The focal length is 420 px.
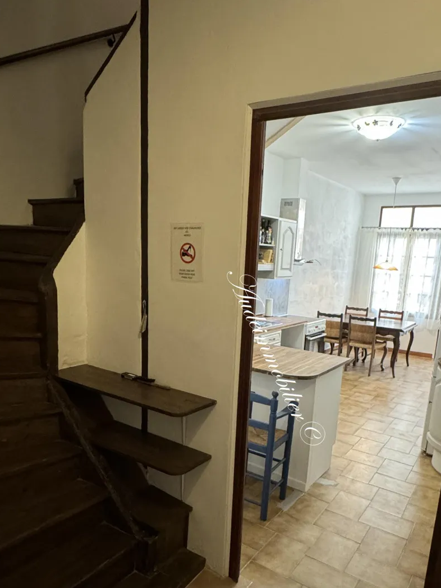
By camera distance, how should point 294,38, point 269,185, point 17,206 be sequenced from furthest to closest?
point 269,185
point 17,206
point 294,38

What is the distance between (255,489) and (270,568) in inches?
31.1

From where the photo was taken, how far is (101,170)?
228cm

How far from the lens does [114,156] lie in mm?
2215

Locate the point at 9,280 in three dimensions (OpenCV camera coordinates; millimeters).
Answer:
(-1170, -50, 2405)

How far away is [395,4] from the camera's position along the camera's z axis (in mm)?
1409

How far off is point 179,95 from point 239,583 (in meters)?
2.27

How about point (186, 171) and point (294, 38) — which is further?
point (186, 171)

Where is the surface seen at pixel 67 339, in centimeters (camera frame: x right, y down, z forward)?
(-84, 27, 231)

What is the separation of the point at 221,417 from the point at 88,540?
81 cm

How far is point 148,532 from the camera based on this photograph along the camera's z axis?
1880 millimetres

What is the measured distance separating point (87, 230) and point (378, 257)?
6901 mm

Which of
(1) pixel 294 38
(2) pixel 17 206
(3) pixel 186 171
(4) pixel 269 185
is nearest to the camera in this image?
(1) pixel 294 38

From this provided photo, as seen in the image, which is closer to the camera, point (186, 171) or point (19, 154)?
point (186, 171)

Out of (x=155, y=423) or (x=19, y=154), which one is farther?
(x=19, y=154)

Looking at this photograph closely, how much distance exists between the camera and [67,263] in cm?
229

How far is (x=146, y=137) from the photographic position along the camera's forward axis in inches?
81.7

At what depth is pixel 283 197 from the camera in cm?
617

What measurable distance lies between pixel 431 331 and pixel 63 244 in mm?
7143

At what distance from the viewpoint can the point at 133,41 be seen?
6.93 ft

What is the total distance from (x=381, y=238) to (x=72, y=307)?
7024 millimetres

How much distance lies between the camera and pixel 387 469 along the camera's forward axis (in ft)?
10.4

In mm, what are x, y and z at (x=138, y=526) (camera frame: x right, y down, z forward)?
(-395, 1122, 1890)
